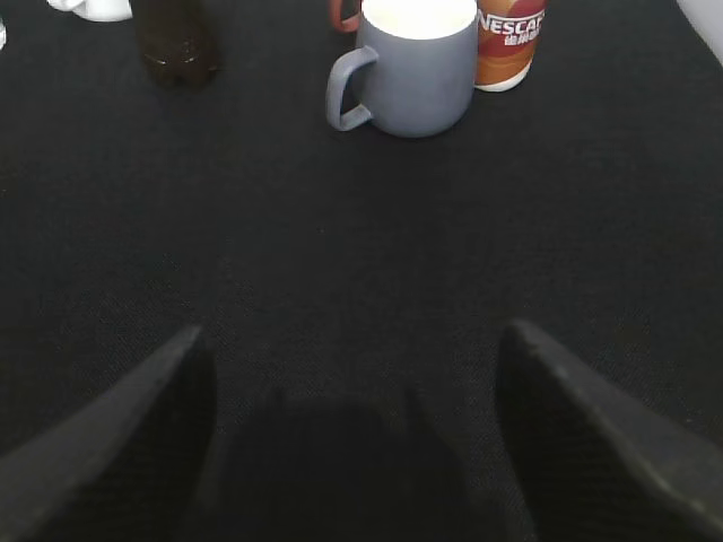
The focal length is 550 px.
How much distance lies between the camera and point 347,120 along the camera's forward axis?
0.363 metres

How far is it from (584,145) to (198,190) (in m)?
0.247

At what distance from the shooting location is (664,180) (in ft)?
1.116

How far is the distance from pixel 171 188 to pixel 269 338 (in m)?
0.126

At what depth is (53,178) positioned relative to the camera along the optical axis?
354 millimetres

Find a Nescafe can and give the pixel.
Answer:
[508,46]

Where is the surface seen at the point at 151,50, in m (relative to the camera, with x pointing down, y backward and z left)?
(-0.137, -0.382, 0.145)

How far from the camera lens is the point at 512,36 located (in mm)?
359

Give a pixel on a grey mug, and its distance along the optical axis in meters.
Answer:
(412, 68), 0.329 meters

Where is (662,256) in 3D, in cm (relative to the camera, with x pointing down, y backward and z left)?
(0.4, -30.9, -16.5)

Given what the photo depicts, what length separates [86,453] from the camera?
7.1 cm

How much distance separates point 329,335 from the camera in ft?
0.936

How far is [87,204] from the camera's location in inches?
13.40

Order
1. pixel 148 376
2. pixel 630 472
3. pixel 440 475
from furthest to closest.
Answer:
pixel 440 475 → pixel 148 376 → pixel 630 472

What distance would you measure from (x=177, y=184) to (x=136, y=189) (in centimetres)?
2.5

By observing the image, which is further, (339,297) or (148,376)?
(339,297)

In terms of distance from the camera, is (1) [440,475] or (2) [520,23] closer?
(1) [440,475]

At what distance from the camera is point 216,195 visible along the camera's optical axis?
1.123ft

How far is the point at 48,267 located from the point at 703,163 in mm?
395
